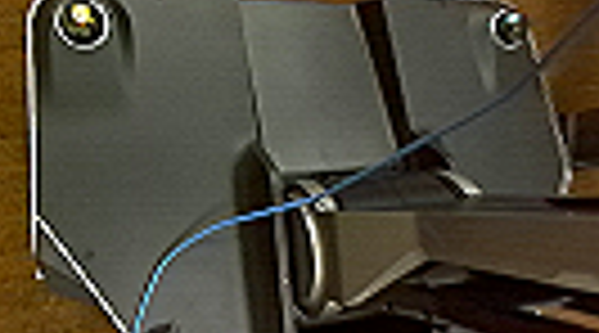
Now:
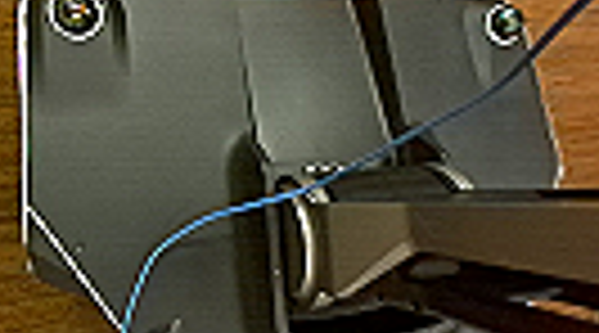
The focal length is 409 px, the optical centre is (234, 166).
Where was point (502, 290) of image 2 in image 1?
[512, 299]
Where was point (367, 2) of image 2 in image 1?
[371, 7]
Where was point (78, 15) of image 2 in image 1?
[83, 24]
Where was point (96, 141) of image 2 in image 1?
[104, 151]
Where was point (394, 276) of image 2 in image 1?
[402, 285]
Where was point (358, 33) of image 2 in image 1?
[362, 38]
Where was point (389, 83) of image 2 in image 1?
[394, 87]
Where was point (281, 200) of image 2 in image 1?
[289, 209]
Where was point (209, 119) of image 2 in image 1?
[216, 127]
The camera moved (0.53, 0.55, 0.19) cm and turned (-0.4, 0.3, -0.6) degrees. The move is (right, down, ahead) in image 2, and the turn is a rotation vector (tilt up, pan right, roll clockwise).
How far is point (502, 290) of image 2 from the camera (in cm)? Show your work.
Match in image 1: (512, 299)
Lens distortion: small
With the camera's turn undone = (512, 299) rotated by (0.4, -0.3, 0.6) degrees = (507, 298)
Parallax in y = 298 - 290 = 8 px, too small to triangulate
Depth ≈ 28.1 cm
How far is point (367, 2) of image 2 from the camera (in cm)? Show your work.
Match in image 1: (371, 7)
Lens distortion: small
With the camera's turn undone = (371, 7) rotated by (0.4, -0.3, 0.6) degrees = (371, 5)
Parallax in x = 371 - 367 = 4 px, too small to triangulate
Depth ≈ 55.1 cm
